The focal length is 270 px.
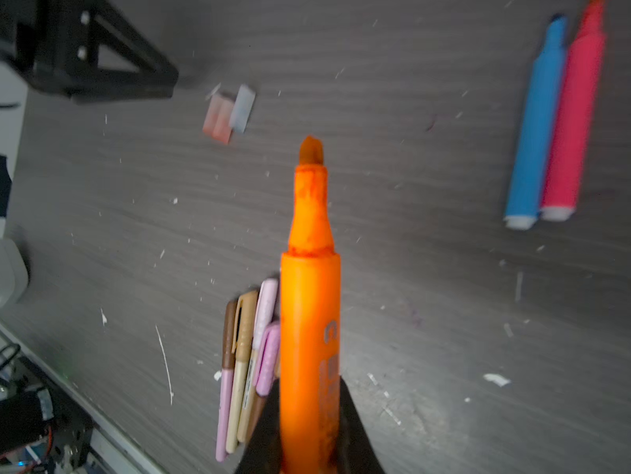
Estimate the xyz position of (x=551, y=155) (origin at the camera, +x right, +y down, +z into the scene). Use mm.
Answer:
(135, -44, 156)

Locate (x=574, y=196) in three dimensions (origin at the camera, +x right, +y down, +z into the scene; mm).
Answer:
(143, -21, 150)

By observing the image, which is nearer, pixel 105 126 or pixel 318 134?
pixel 318 134

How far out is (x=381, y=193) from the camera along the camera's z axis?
20.6 centimetres

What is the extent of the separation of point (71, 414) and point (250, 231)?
1.118 feet

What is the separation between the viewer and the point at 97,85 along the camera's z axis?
0.19 m

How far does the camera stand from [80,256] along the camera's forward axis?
0.36 metres

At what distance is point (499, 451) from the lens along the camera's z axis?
0.17 metres

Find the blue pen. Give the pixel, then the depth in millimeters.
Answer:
(536, 123), 159 millimeters

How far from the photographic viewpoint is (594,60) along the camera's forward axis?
150 millimetres

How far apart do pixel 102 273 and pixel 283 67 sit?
12.78 inches

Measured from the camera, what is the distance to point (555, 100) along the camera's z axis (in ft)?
0.51

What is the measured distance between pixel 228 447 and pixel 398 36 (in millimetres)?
353

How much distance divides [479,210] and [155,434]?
1.218 feet

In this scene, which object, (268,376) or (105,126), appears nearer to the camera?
(268,376)

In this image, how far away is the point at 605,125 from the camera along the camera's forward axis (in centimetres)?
15.7

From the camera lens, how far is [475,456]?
17.3cm

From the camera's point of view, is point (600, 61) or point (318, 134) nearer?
point (600, 61)
